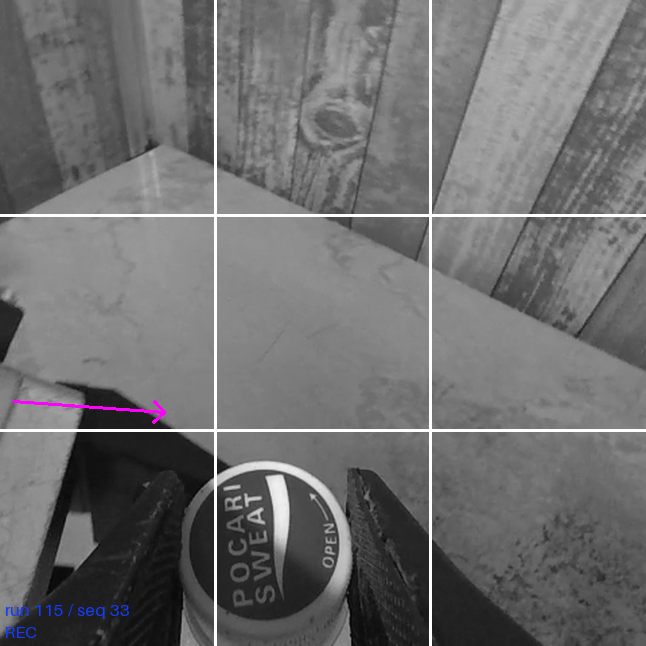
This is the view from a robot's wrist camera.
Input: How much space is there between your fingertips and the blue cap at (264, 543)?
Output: 15 millimeters.
